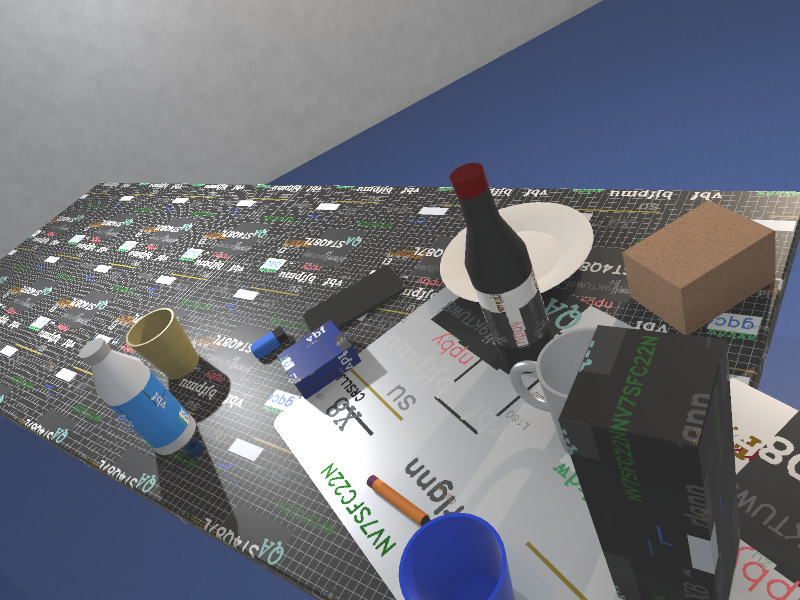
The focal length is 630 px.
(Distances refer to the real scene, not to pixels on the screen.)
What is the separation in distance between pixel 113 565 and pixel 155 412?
3.778 feet

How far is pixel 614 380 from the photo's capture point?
1.118ft

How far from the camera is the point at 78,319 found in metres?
1.133

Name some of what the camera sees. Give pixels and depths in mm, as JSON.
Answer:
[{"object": "box", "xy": [657, 461], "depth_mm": 320}]

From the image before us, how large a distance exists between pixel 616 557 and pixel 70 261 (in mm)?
1284

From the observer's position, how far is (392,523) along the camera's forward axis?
1.919 ft

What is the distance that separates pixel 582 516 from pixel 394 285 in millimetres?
411

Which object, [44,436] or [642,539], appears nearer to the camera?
[642,539]

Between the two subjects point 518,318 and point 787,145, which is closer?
point 518,318

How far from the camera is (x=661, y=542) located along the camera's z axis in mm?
377

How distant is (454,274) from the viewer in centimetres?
80.4

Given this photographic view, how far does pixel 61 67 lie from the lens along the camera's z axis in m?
2.546

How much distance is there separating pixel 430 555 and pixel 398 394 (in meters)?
0.234

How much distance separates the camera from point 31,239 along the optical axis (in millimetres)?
1547

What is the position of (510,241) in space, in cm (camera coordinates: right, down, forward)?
(10.0, -5.3, 57.0)

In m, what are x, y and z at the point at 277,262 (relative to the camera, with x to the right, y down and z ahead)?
(-0.199, -0.061, 1.023)

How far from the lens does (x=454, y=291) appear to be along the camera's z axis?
770 millimetres

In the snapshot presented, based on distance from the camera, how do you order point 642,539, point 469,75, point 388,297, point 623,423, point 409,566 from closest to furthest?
point 623,423
point 642,539
point 409,566
point 388,297
point 469,75
